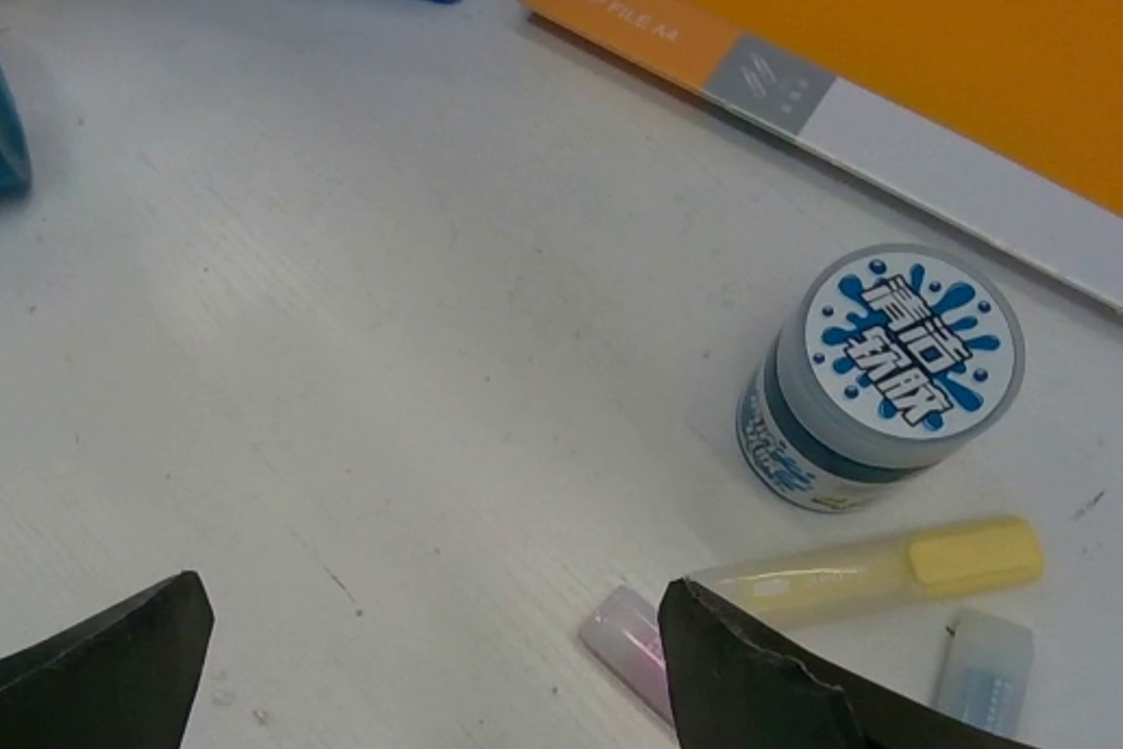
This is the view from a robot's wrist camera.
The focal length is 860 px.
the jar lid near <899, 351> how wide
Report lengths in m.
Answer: About 0.061 m
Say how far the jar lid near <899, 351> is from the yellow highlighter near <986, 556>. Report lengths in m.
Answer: About 0.083 m
